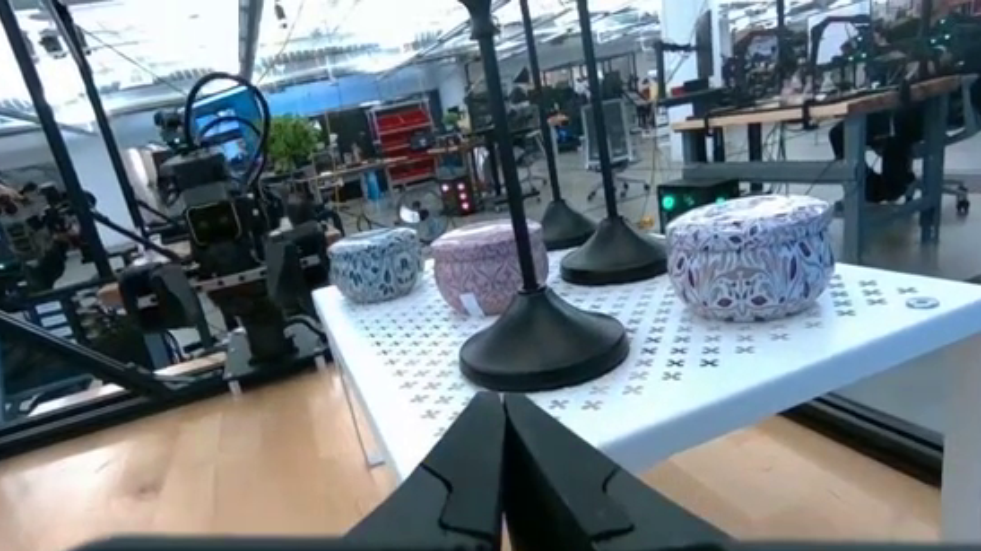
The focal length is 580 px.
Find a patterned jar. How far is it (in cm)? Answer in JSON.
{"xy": [750, 243], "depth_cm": 21.2}
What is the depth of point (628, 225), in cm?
32.8
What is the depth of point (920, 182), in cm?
313.1
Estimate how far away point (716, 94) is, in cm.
353.0
